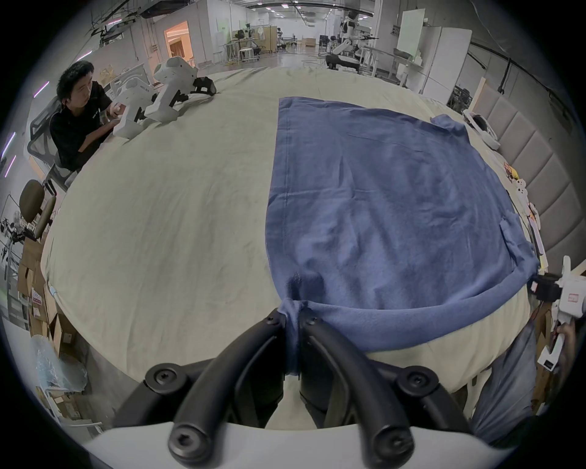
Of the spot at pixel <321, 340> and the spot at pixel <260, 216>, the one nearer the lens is the spot at pixel <321, 340>.
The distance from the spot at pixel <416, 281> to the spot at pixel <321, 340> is 13.3 cm.
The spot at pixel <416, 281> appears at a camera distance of 14.3 cm.
